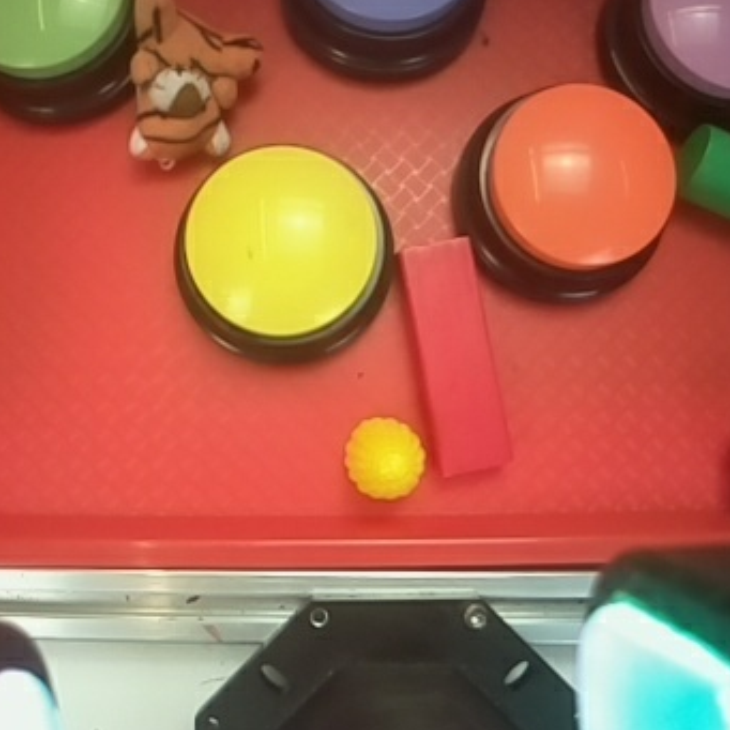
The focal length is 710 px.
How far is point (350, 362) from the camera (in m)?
0.29
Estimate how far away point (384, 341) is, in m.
0.29
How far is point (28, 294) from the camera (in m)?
0.28
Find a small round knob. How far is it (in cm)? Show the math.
Pixel: (386, 461)
Opposite edges: (385, 418), (385, 499)
Apparent size = 499 − 418 = 81 px
Real size ≈ 3.2 cm
Depth = focal length × real size ÷ apparent size = 710 × 3.2 ÷ 81 = 28.0 cm
